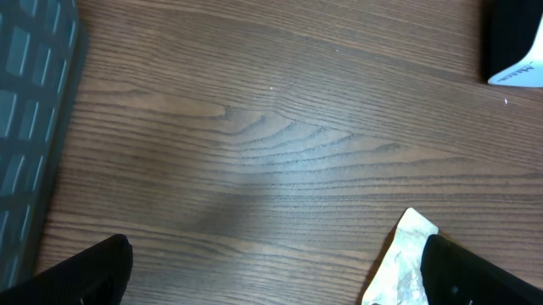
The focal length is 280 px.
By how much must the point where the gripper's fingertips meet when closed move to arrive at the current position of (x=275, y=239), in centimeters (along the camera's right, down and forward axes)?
(0.4, 5.0, 17.3)

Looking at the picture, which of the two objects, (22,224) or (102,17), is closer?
(22,224)

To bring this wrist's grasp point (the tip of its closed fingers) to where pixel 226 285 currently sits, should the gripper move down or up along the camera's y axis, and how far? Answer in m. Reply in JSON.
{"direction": "down", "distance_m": 0.092}

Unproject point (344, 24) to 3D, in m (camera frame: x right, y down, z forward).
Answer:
(0.076, -0.135, 0.289)

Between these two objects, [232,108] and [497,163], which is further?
[497,163]

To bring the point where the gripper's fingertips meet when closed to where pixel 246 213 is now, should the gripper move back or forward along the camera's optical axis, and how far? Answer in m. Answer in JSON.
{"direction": "forward", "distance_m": 0.170}

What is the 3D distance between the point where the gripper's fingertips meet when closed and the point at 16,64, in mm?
177

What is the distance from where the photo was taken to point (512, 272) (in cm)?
30.6

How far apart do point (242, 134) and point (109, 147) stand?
0.397 ft

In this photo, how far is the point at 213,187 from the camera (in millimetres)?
262

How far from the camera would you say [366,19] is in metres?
0.293

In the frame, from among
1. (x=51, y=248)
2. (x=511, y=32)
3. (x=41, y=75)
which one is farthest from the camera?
(x=511, y=32)

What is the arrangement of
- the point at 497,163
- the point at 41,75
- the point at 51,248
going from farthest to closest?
the point at 497,163 > the point at 51,248 > the point at 41,75

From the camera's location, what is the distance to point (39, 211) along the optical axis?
0.218 m

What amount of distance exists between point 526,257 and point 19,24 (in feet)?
1.624

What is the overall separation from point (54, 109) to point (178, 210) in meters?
0.125

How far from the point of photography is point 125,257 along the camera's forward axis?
0.092 m

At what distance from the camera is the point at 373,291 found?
28.1 cm

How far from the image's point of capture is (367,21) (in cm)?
29.3

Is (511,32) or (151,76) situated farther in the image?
(511,32)

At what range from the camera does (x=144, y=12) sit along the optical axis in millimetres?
259

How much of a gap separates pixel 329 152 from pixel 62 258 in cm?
26.3

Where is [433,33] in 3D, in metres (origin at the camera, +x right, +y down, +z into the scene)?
(0.179, -0.134, 0.305)

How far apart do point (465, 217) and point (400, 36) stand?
21.1 cm

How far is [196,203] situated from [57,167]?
0.408 ft

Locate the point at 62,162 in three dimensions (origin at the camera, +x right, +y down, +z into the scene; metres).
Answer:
(-0.187, 0.008, 0.243)

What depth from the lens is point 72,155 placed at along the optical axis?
0.801 ft
